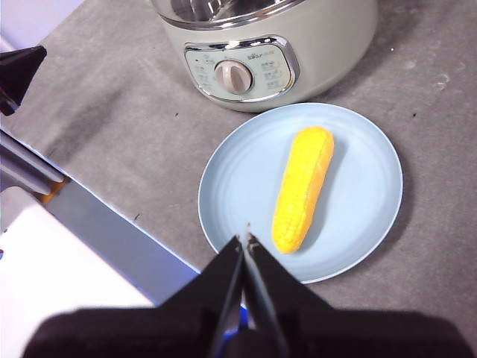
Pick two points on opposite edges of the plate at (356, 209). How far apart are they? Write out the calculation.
True size ~ 20.0 cm
Edge pixels: (211, 155), (393, 220)
Apparent size = sqrt((393 - 211)**2 + (220 - 155)**2) = 193 px
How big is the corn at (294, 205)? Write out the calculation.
True size ~ 13.0 cm
Edge pixels: (280, 251), (319, 127)
Apparent size = sqrt((319 - 280)**2 + (251 - 127)**2) = 130 px
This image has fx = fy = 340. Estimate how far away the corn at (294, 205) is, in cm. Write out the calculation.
Distance from the camera = focal length * true size / apparent size = 340 * 13.0 / 130 = 34.0 cm
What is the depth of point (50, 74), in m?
0.644
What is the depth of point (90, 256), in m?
0.433
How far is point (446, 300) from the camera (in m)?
0.262
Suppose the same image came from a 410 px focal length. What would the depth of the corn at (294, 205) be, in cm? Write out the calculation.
Distance from the camera = focal length * true size / apparent size = 410 * 13.0 / 130 = 41.0 cm
